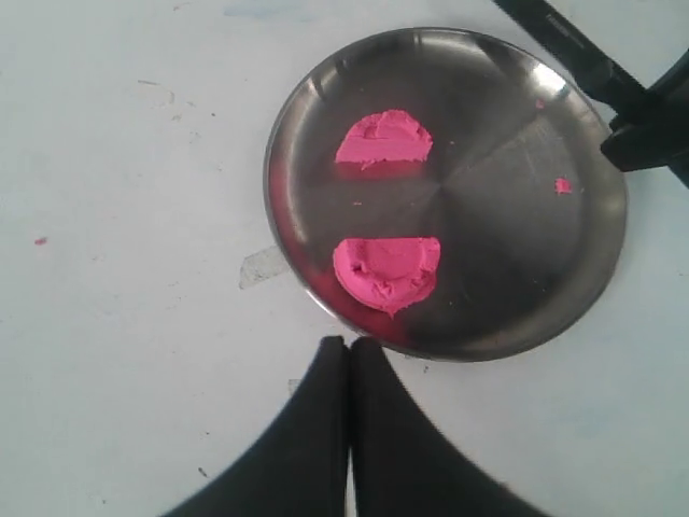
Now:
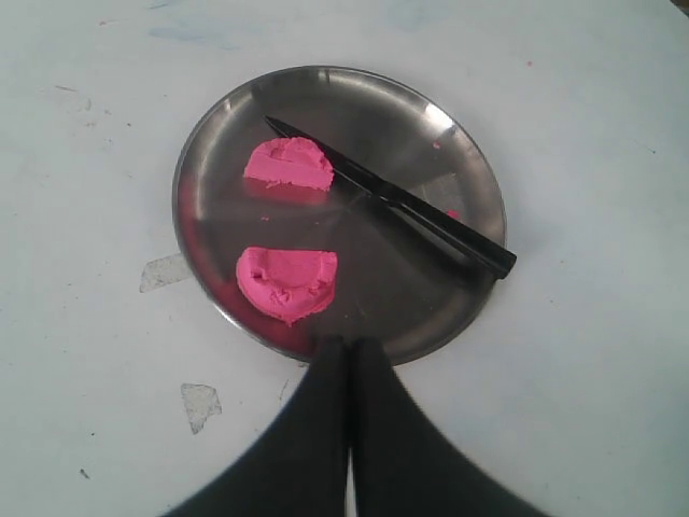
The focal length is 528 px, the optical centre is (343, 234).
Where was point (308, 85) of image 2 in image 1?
[398, 53]
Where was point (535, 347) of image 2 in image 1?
[667, 329]
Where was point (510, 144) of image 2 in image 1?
hidden
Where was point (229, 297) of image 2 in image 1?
[328, 289]
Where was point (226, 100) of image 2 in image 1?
[309, 79]
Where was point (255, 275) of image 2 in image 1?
[355, 268]
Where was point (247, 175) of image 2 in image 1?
[339, 159]
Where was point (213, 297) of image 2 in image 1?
[311, 289]
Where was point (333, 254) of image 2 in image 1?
[435, 240]
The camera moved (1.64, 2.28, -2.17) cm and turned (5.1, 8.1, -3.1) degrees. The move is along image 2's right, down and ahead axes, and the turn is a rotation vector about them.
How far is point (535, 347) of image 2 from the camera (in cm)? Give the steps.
In image 1: (667, 329)
Lens distortion: small
Without the rotation = (667, 329) rotated by (-5.1, -8.1, 3.1) degrees = (571, 385)
Parallax in y = 385 - 347 = 38 px
Pixels from centre = 385 - 234 = 151 px
Depth = (focal length × move down - pixels from centre × move ahead) / parallax = (528 × 2.28 - 151 × (-2.17)) / 38 = (1203.84 - (-327.67)) / 38 = 1531.51 / 38 = 40.3 cm
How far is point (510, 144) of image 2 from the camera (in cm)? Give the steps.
In image 1: hidden, so can't triangulate
Depth ≈ 49.5 cm
